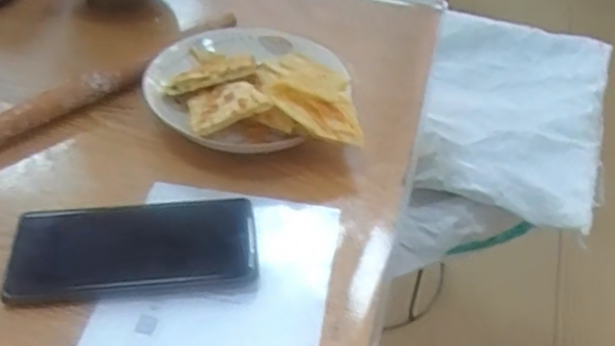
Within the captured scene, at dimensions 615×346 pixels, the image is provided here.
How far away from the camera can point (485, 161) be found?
0.860 metres

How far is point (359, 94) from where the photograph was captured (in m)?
0.569

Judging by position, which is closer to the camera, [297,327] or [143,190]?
[297,327]

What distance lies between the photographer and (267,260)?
44.2 centimetres

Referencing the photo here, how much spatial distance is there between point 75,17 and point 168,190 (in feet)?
1.012

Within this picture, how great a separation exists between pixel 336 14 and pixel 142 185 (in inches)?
10.93

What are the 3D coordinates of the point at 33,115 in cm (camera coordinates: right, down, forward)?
(-22.6, -4.7, 52.7)

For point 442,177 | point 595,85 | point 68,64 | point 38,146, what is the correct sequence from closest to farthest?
point 38,146
point 68,64
point 442,177
point 595,85

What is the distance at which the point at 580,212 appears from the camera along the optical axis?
78.3 centimetres

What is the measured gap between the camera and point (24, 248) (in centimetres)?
43.7

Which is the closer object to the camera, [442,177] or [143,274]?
[143,274]

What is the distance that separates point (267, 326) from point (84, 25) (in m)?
0.421

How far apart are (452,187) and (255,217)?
17.36 inches

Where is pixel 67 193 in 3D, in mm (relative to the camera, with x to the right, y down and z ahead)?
(-187, 16, 498)

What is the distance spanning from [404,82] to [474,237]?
315 mm

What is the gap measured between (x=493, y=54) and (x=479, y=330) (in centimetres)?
62.7

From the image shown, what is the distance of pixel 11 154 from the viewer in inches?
20.35

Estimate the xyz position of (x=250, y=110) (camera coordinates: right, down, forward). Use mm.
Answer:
(-44, -49, 501)

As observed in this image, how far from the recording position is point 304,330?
413mm

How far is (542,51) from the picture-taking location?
1.071m

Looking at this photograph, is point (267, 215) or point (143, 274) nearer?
point (143, 274)

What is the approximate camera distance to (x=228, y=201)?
1.569ft

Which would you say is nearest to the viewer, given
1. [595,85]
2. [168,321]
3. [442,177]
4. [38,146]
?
[168,321]
